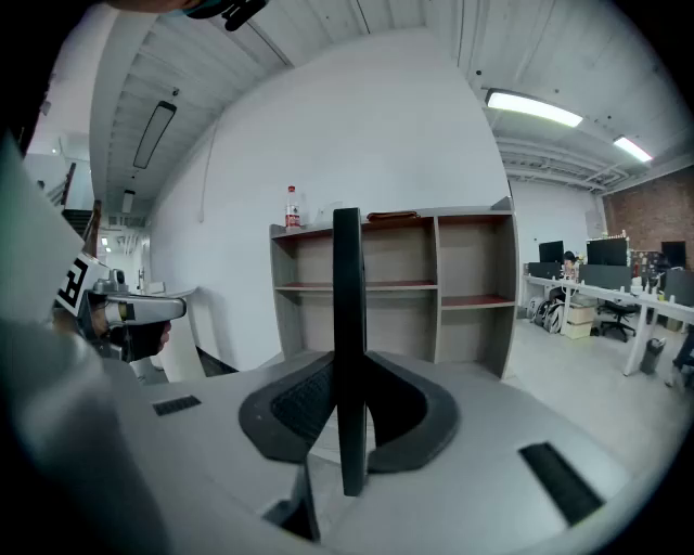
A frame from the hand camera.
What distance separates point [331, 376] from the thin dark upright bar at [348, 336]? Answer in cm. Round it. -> 3
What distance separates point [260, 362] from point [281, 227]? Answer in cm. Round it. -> 87
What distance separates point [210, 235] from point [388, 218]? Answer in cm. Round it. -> 135
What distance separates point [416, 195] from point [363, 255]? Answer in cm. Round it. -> 32
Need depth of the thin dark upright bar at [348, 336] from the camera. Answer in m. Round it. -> 0.10
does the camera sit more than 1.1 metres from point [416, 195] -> No
